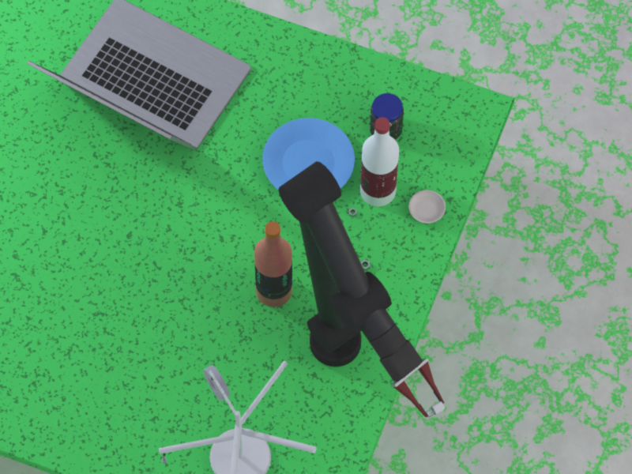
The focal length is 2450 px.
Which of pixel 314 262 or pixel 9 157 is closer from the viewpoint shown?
pixel 314 262

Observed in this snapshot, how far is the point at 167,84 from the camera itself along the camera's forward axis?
5.285m

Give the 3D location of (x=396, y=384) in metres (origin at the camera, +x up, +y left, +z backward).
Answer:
(-0.282, -0.154, -4.682)

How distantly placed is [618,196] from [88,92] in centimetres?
153.1

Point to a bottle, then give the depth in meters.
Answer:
(273,268), 4.905 meters

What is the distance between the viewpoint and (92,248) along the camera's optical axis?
5.131 meters

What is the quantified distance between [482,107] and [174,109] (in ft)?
2.174

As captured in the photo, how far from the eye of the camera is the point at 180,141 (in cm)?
508.7

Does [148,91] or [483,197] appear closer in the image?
[148,91]

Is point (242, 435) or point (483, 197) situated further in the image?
point (483, 197)

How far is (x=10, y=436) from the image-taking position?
4950mm

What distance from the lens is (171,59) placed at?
5312mm

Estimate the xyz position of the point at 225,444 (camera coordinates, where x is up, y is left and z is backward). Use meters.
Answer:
(-0.418, 0.182, -4.931)

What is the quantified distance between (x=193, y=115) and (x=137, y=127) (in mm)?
122

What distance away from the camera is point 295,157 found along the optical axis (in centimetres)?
522.1

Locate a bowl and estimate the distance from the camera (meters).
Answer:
[426, 206], 5.173 meters

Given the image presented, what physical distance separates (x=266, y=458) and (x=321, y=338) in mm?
266

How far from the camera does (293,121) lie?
17.183 feet

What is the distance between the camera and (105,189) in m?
5.190
